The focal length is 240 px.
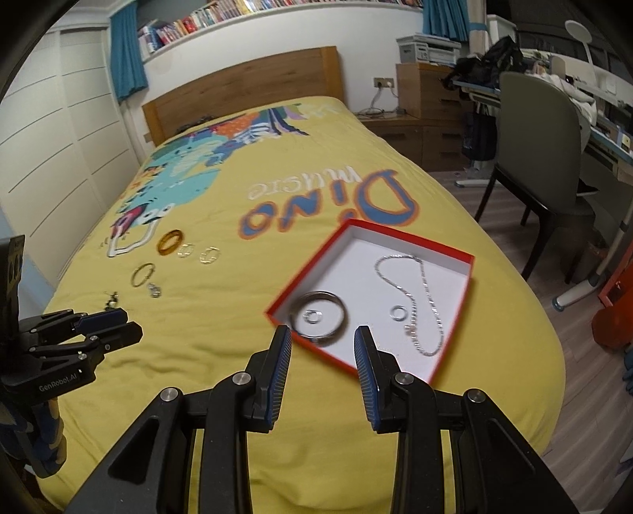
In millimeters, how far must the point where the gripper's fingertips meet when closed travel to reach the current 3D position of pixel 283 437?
163

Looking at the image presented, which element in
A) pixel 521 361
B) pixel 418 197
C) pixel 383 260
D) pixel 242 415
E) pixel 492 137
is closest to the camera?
pixel 242 415

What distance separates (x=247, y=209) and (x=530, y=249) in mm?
1336

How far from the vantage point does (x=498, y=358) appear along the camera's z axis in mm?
223

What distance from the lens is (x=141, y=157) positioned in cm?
157.1

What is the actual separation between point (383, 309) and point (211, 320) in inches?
9.63

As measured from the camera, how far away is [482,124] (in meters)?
1.116

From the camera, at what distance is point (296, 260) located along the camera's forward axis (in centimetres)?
39.0

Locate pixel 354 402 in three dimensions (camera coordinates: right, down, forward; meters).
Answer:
(0.034, 0.138, 0.226)

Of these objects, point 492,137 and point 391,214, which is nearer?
point 391,214

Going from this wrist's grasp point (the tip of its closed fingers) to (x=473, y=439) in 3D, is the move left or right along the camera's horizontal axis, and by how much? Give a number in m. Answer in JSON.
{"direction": "right", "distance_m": 0.043}

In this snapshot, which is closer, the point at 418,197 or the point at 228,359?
the point at 228,359

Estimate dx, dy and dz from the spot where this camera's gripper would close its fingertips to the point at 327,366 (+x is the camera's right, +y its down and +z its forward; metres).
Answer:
(0.005, 0.073, 0.132)

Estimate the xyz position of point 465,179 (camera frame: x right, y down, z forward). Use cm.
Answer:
(106.4, -67.1, 149.9)

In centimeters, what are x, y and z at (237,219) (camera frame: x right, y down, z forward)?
(-18.5, -10.9, 50.0)

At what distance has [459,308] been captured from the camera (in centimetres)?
25.2

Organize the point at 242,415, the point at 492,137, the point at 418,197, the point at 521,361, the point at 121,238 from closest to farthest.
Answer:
the point at 242,415
the point at 521,361
the point at 418,197
the point at 121,238
the point at 492,137

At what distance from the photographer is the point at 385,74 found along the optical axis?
1398 millimetres

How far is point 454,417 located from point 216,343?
0.309 metres

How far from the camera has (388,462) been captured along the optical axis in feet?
0.574

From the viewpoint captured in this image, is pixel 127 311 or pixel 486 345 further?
pixel 127 311

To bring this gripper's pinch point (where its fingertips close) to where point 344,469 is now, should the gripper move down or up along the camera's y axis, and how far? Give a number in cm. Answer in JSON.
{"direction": "down", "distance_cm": 15.6}

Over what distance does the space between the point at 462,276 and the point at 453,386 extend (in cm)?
16.2

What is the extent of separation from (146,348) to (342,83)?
1.897 metres

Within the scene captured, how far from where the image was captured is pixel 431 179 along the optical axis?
0.565 metres

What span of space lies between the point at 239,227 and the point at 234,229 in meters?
0.013

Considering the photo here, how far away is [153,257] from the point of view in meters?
0.469
